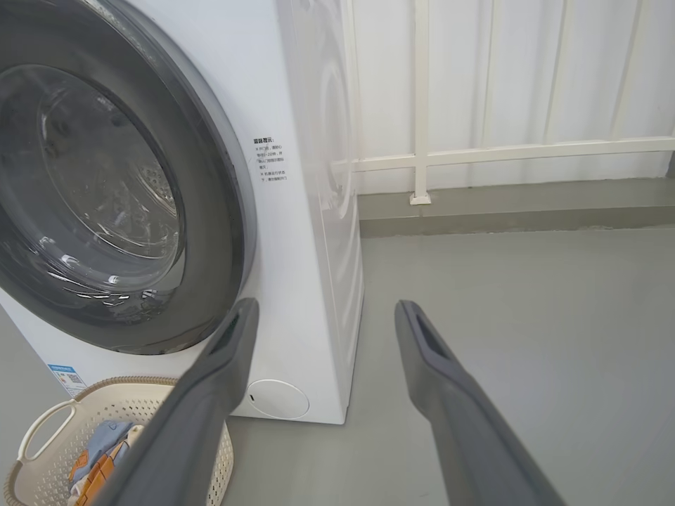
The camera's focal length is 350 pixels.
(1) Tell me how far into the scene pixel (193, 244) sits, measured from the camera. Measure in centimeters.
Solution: 40.4 centimeters
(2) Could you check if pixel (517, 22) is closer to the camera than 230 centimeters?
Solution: yes
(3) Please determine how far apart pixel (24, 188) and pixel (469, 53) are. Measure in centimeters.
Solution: 114.7 centimeters
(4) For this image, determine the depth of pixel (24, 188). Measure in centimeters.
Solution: 46.5 centimeters
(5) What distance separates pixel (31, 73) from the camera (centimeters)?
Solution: 36.8 centimeters
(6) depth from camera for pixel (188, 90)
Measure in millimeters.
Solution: 301 millimeters
